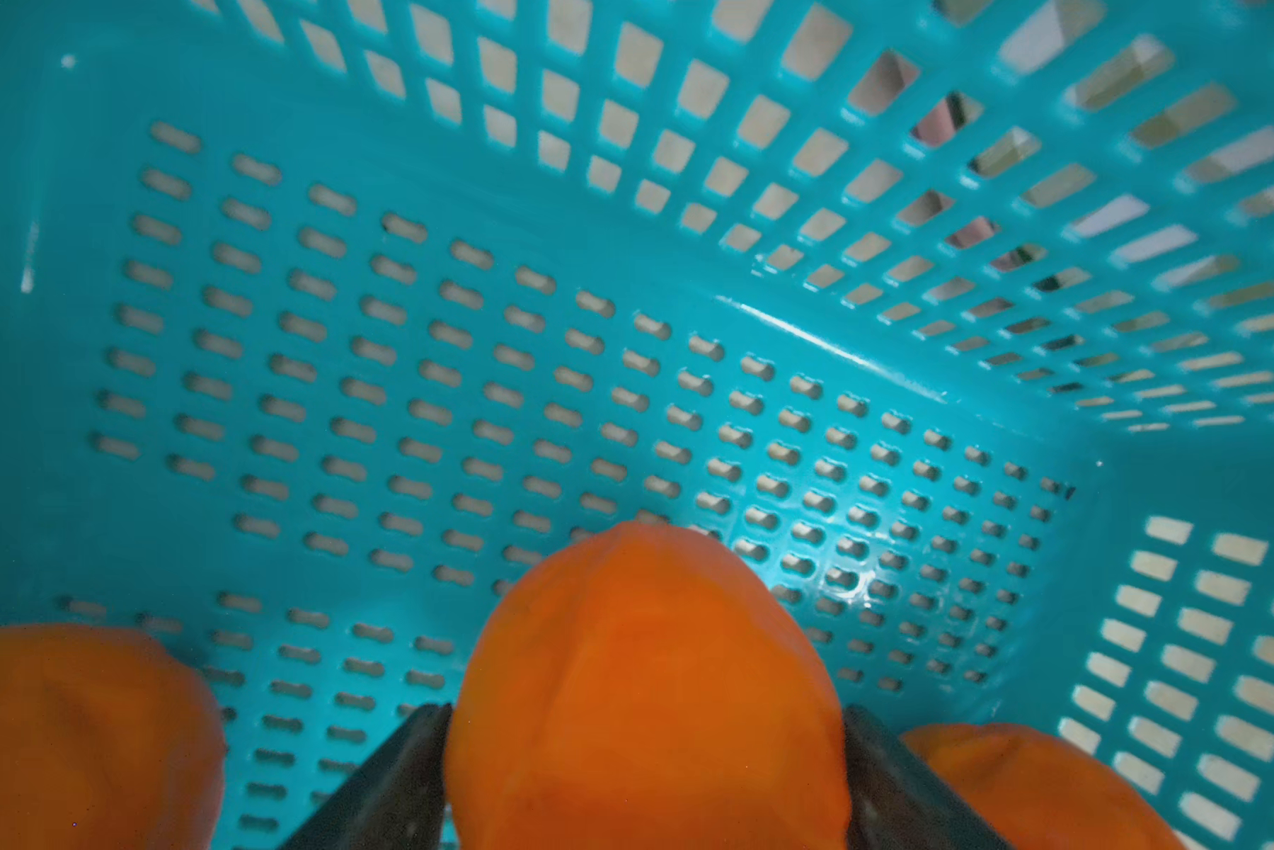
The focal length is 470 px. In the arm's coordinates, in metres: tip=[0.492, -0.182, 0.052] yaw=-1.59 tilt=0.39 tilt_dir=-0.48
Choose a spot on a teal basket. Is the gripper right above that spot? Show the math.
Teal basket: pixel (400, 290)
Where the gripper would land: (604, 633)
Offset right in the image ≈ -0.047 m
Offset up in the image ≈ 0.082 m
Image right, in the arm's axes = (cos(yaw), sin(yaw)) = (cos(-1.59), sin(-1.59)) = (-0.019, -1.000)
Image up, in the arm's axes = (-sin(yaw), cos(yaw)) = (1.000, -0.019)
Move = offset right · image right + offset up · image up = -0.047 · (-0.019, -1.000) + 0.082 · (1.000, -0.019) = (0.083, 0.045) m
Target = tip + move = (0.492, -0.182) + (0.083, 0.045) = (0.575, -0.137) m
Length of the move = √(0.083² + 0.045²) = 0.094 m
Lined up (within 0.02 m)? 0.094 ≥ 0.02, so no
